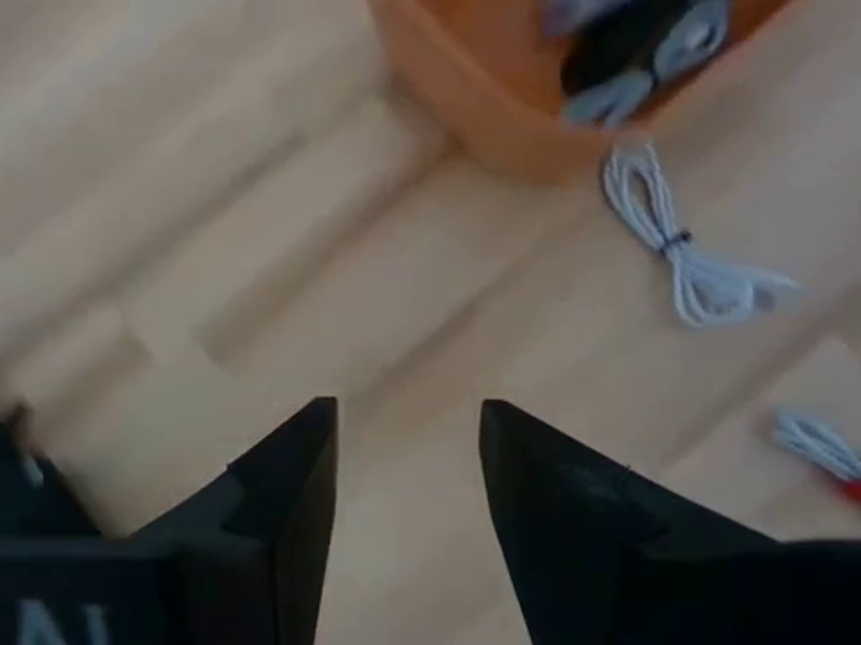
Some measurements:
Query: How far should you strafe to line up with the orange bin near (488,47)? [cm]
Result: 6.5 centimetres to the right, roughly.
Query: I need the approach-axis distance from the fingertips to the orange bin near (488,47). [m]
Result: The orange bin near (488,47) is 0.290 metres ahead.
